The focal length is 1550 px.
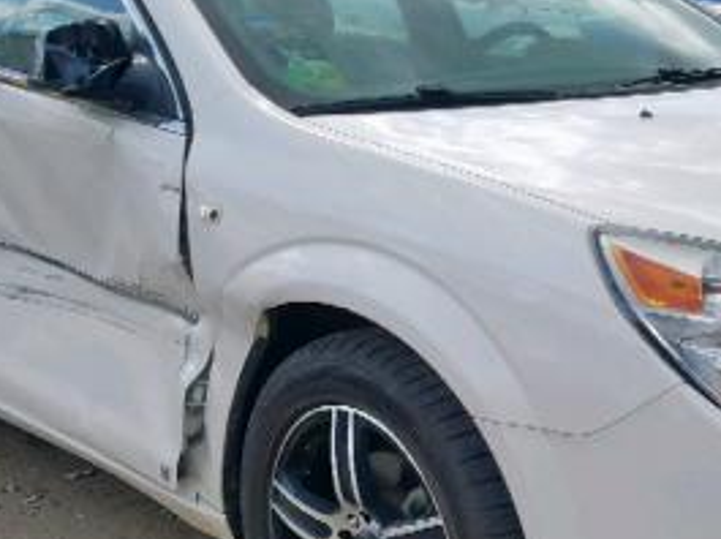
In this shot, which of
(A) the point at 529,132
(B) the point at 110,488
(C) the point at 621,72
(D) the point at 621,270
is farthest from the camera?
(B) the point at 110,488

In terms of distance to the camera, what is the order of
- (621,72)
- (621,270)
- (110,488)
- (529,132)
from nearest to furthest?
(621,270) → (529,132) → (621,72) → (110,488)

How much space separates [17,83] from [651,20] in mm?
1498

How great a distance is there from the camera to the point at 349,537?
2.79m

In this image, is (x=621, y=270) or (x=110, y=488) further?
(x=110, y=488)

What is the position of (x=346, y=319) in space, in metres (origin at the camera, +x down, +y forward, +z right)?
(0.09, 2.79, -0.02)

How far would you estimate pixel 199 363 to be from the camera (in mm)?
3068

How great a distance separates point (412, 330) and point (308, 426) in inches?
15.3

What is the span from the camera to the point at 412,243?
2.58 meters

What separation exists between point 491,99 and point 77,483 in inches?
72.3

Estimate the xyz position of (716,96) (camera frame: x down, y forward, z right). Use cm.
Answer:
(-37, 326, 76)

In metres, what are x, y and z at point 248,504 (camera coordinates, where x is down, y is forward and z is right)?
(0.45, 2.97, -0.21)

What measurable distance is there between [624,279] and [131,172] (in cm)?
129

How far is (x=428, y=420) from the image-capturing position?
251cm

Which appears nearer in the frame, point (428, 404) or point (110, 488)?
point (428, 404)

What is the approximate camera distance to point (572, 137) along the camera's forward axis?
2.82 metres

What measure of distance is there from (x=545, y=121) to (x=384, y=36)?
50cm

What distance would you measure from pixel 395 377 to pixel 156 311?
78 centimetres

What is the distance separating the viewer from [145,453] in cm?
324

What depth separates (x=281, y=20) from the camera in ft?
10.7

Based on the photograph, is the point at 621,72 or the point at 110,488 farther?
the point at 110,488

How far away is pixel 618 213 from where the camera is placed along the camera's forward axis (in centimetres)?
239

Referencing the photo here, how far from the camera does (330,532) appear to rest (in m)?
2.82
